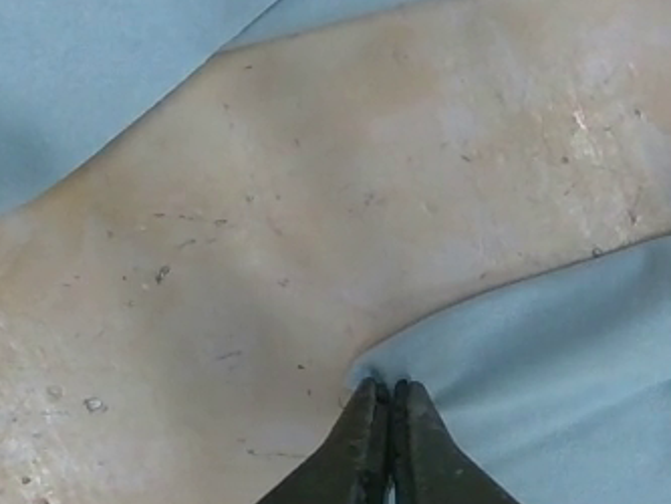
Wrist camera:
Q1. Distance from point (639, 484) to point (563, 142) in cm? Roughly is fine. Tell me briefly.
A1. They're about 7 cm apart.

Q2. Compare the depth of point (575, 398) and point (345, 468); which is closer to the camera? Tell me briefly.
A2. Closer: point (345, 468)

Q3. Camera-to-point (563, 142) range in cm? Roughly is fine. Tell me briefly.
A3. I'd say 15 cm.

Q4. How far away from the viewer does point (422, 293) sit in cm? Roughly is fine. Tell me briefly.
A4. About 15 cm from the camera.

